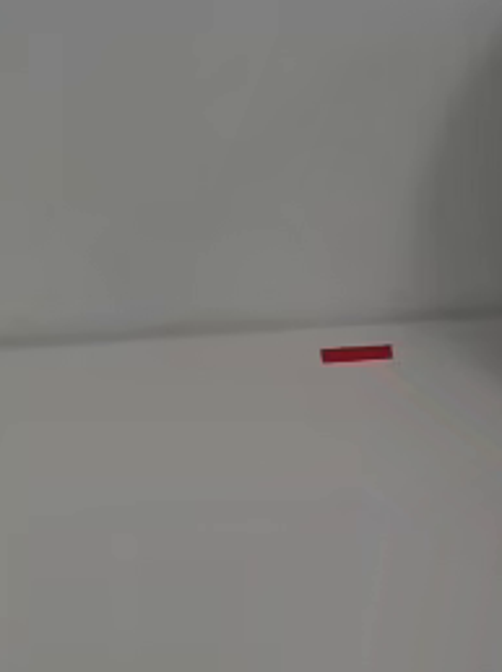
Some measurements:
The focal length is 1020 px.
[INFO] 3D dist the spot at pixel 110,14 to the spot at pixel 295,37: 10.6 centimetres
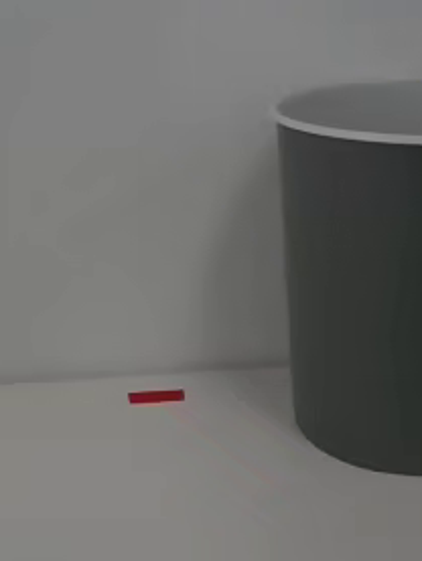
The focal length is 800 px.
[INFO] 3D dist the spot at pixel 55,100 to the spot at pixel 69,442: 25.0 centimetres
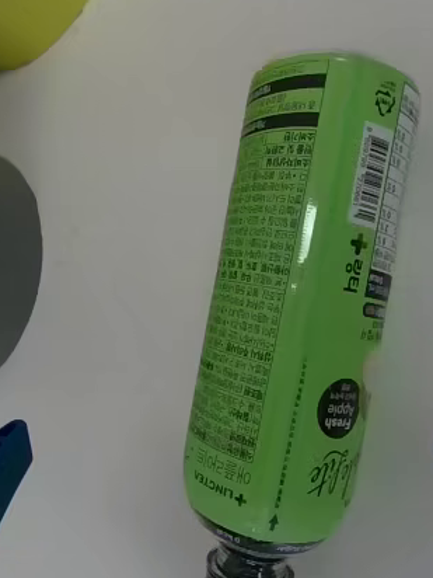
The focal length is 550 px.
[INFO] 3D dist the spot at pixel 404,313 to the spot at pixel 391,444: 5.2 centimetres
